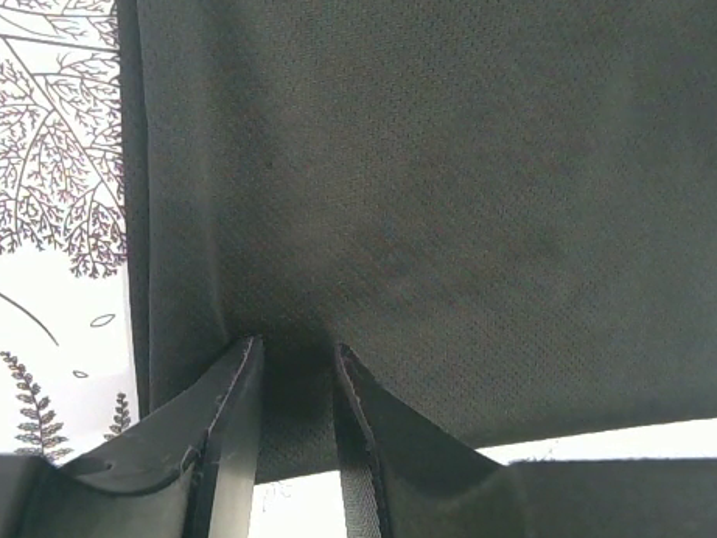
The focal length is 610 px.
The point at (260, 363) sits thirteen centimetres from the camera.
The actual distance between the point at (280, 403) and the point at (260, 363) is close to two centimetres.
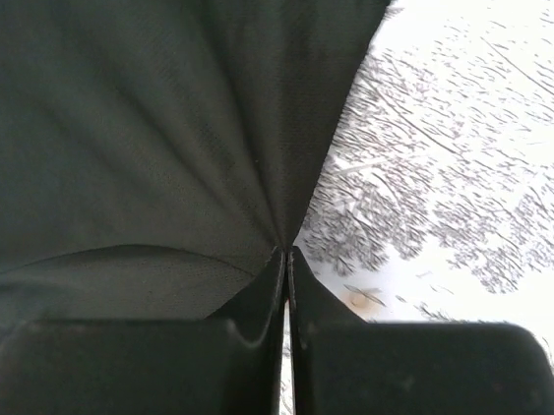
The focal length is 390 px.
The point at (358, 68) sits thirteen centimetres from the camera.
The actual distance between the point at (391, 349) and the point at (421, 90) is close to twelve centimetres.
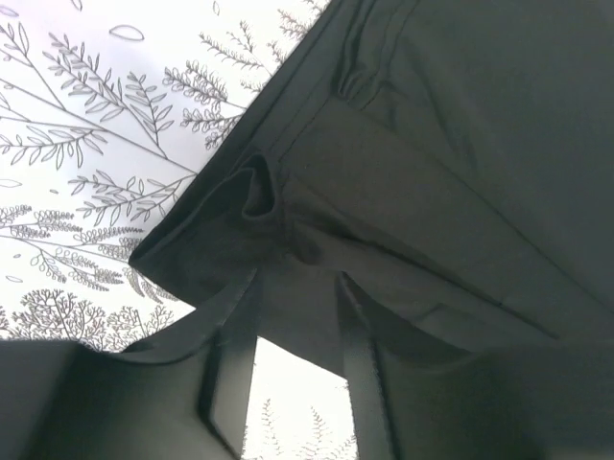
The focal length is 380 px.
The point at (50, 286) sits seventeen centimetres from the camera.
The actual distance between the point at (436, 56) and the point at (50, 286) is close to twenty centimetres.
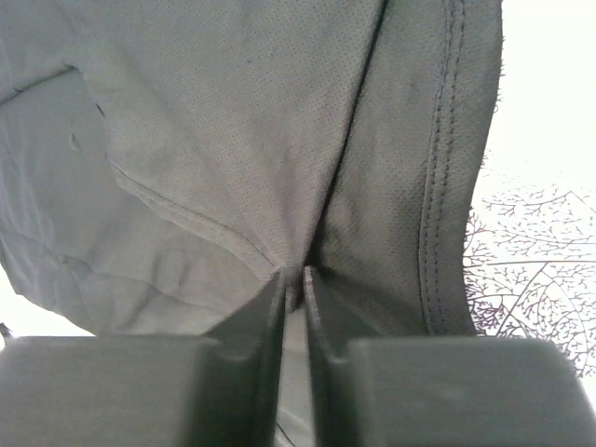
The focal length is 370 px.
The point at (248, 429) sits seven centimetres from the camera.
The actual distance between the point at (223, 403) and the point at (460, 129) is close to ten centimetres.
